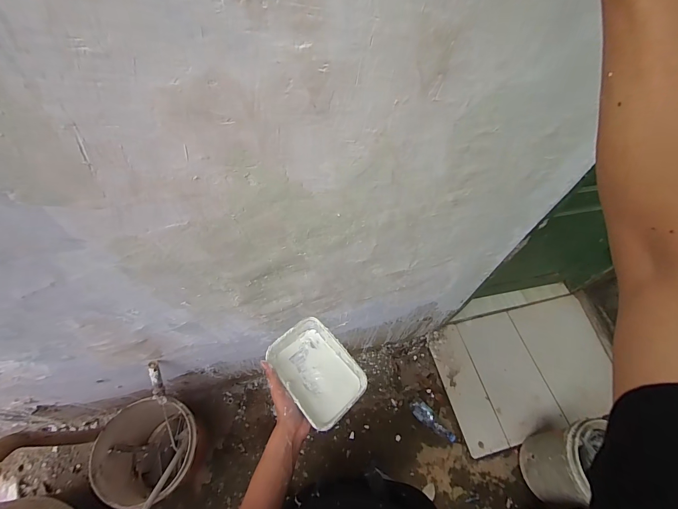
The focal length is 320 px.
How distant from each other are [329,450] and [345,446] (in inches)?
3.09

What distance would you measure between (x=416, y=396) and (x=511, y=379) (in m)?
0.520

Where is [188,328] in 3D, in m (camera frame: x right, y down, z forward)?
(-0.447, 0.220, 0.939)

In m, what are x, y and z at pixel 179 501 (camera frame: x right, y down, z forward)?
(-0.659, 1.021, 1.311)

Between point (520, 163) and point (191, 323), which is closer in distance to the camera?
point (520, 163)

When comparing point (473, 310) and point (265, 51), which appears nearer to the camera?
point (265, 51)

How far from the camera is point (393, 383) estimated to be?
1.654 metres

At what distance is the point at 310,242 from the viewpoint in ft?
2.339

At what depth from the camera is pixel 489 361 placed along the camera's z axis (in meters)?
1.735

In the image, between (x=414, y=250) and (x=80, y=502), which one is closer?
(x=414, y=250)

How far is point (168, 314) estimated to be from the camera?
838 mm

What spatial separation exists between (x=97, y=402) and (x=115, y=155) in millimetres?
1310

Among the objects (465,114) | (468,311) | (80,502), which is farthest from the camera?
(468,311)

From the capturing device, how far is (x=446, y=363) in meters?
1.723

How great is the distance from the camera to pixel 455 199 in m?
0.720

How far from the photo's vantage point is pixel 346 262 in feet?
2.771

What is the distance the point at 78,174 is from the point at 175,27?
9.81 inches

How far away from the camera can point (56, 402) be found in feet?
3.742

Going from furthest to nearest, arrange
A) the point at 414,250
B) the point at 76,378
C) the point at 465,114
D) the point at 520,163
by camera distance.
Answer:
the point at 76,378 > the point at 414,250 > the point at 520,163 > the point at 465,114

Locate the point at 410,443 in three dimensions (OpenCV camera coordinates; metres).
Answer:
(0.342, 0.906, 1.519)

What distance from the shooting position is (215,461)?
1408mm

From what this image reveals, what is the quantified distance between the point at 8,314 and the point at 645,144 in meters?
1.052

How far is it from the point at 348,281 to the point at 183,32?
709 millimetres
